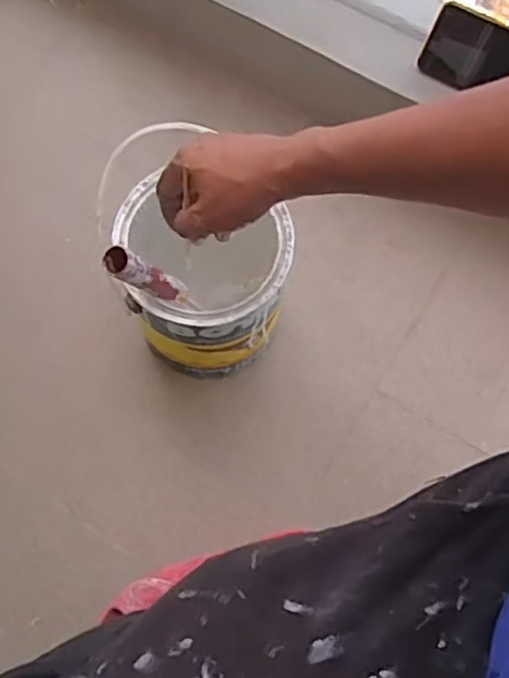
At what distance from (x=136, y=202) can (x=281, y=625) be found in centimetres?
41.7

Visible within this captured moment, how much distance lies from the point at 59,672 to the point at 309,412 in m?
0.45

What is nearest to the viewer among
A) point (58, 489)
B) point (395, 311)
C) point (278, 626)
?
point (278, 626)

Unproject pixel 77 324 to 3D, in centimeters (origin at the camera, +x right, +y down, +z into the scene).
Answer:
(-20.8, -1.8, 79.6)

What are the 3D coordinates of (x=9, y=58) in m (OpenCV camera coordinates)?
(-0.333, -0.381, 0.909)

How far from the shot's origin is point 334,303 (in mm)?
827

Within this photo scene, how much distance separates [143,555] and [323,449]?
226 mm

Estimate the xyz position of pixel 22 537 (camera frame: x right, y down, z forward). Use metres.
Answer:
(-0.253, 0.216, 0.740)

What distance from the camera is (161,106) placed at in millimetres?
895

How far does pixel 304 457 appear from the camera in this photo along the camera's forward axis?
76.6 centimetres

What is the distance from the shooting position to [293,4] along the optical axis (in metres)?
0.81

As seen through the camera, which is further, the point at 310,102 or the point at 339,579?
the point at 310,102

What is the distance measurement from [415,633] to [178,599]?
0.387 ft

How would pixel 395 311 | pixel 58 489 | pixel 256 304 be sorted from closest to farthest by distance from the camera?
pixel 256 304, pixel 58 489, pixel 395 311

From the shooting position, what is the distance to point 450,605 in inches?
13.57

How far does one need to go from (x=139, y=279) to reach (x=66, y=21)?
560 millimetres

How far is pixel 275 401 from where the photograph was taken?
0.79 metres

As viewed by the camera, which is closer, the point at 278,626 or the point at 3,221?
the point at 278,626

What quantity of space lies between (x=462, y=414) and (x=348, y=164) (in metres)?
0.41

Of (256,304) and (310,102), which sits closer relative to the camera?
(256,304)

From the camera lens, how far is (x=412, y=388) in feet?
2.61

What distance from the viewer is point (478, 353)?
2.666ft

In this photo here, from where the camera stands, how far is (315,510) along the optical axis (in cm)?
73.9
